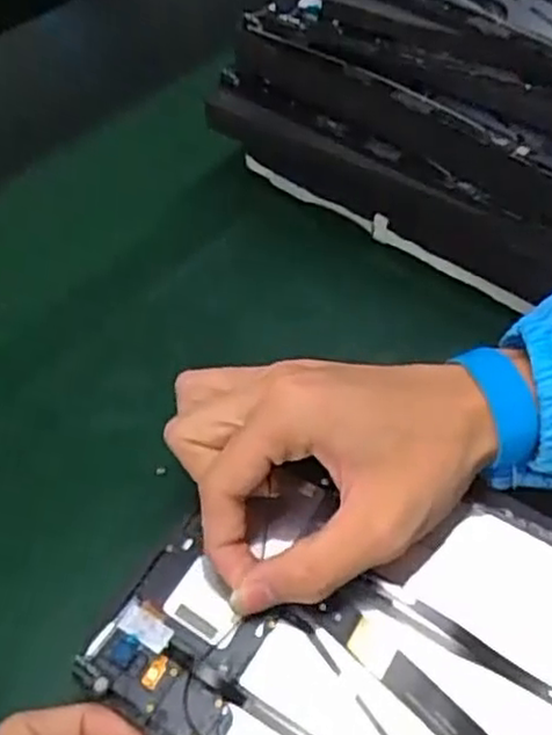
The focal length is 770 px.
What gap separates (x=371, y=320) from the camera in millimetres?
467

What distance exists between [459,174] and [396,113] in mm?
48

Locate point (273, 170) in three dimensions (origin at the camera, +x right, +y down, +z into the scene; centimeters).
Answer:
(-0.2, -13.0, 50.0)

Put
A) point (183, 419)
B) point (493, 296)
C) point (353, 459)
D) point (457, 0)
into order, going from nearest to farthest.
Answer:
point (353, 459)
point (183, 419)
point (457, 0)
point (493, 296)

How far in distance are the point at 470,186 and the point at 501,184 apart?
2.0cm

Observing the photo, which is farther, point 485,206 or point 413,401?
point 485,206

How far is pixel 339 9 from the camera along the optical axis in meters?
0.396

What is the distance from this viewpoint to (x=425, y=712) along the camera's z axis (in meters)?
0.302

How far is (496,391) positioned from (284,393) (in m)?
0.095

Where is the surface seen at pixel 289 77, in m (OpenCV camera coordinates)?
(0.007, -0.170, 0.437)

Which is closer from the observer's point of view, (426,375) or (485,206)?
(426,375)

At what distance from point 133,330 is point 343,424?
186 millimetres

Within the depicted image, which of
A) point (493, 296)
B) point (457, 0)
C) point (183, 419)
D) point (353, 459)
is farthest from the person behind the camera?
point (493, 296)

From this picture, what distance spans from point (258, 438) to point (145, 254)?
203 millimetres

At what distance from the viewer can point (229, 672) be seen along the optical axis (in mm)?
317

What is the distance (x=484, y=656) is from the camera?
12.22 inches

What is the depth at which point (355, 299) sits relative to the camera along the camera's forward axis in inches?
18.55

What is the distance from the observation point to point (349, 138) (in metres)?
0.430

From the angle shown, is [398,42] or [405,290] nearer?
[398,42]

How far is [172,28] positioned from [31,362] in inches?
15.86

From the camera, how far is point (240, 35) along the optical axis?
450 mm

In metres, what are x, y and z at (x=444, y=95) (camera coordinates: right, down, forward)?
(0.088, -0.142, 0.388)

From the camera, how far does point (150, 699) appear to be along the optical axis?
1.030 ft
